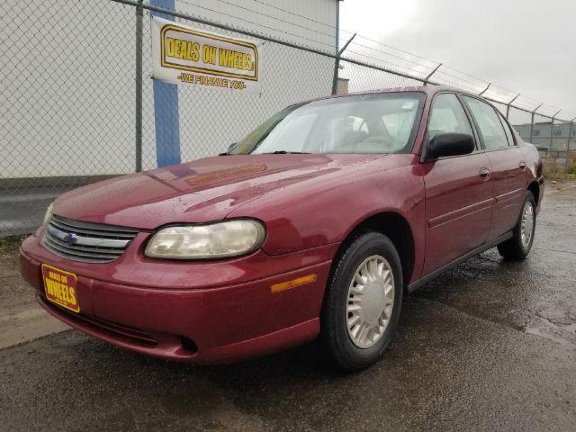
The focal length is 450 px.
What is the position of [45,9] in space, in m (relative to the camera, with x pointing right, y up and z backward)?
(-3.95, 3.36, -7.29)

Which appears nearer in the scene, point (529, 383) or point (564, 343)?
point (529, 383)

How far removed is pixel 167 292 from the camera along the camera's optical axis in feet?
5.28

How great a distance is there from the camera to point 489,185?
3.19 metres

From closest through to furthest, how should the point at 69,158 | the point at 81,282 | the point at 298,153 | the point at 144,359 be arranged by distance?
the point at 81,282
the point at 144,359
the point at 298,153
the point at 69,158

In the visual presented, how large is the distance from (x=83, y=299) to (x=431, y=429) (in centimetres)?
148

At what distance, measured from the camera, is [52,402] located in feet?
6.48

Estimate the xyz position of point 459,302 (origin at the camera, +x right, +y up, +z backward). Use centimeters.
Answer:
(121, -61, -315)

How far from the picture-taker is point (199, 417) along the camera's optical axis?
185cm

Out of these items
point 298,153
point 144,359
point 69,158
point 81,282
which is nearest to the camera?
point 81,282

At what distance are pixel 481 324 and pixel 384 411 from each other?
120 cm

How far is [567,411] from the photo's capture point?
1876 mm

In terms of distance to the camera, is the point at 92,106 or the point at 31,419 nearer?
the point at 31,419

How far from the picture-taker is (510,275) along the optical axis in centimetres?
376

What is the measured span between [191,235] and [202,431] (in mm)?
776

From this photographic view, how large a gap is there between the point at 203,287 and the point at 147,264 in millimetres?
256

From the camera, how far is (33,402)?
1978 millimetres

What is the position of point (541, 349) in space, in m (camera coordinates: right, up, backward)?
(1.39, -0.73, -2.45)

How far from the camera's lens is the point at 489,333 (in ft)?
8.68

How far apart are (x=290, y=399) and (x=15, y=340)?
5.63 ft

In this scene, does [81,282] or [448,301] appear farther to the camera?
[448,301]

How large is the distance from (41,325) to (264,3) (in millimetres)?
9975

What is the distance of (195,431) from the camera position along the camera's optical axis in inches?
69.1
